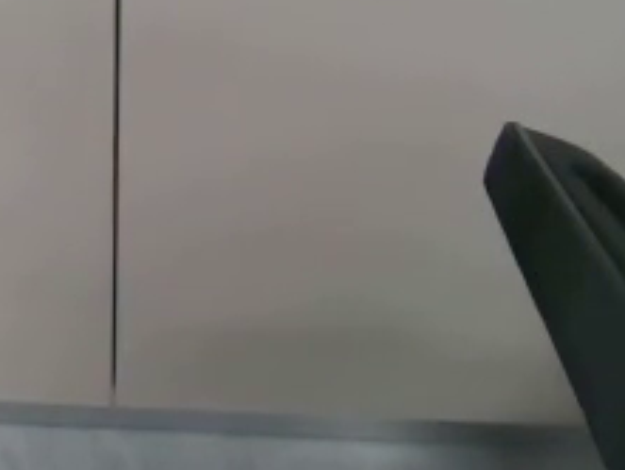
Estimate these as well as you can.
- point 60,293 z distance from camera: 56 centimetres.
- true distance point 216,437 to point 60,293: 27 centimetres.
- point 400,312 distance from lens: 61 centimetres.
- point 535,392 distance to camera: 69 centimetres.
